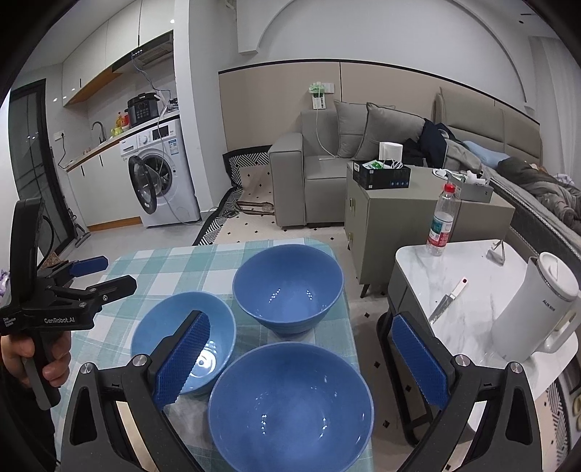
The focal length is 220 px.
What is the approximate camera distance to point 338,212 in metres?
1.367

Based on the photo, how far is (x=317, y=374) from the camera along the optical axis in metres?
0.243

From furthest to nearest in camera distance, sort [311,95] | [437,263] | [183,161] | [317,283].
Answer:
[311,95] → [183,161] → [437,263] → [317,283]

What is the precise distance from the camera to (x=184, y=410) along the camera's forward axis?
0.776ft

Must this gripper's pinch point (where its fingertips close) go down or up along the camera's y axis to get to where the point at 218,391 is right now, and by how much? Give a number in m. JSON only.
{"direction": "down", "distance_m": 0.119}

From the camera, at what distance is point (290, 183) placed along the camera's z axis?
1258 millimetres

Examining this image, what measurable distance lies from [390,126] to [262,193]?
1.273m

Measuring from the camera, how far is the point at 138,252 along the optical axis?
0.581m

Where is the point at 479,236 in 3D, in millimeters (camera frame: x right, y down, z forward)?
(746, -62, 704)

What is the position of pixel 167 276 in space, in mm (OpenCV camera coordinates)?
(-332, 63, 484)

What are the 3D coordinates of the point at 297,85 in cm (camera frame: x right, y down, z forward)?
(-2.8, -138.9, 148.8)

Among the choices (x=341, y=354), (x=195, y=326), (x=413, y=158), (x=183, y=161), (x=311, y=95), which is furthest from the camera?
(x=311, y=95)

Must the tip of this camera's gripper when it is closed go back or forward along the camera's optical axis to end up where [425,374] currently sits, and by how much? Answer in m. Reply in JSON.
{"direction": "back", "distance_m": 0.058}

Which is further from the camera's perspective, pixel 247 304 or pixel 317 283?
pixel 317 283

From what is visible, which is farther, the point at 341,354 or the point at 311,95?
the point at 311,95

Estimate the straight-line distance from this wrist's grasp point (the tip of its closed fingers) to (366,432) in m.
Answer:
0.153

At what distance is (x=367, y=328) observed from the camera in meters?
0.841

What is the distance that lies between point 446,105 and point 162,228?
2752 millimetres

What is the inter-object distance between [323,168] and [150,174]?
119.5cm

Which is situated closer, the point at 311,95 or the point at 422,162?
the point at 422,162

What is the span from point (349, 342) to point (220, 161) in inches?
71.85

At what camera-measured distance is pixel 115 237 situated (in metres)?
1.651

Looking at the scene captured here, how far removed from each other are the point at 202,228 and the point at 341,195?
3.313 ft

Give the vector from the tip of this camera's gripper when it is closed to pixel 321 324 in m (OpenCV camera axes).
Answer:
(0.034, 0.087, 0.234)

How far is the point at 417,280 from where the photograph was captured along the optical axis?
1.791 feet

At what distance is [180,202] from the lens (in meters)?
1.550

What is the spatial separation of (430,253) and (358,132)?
1.193 m
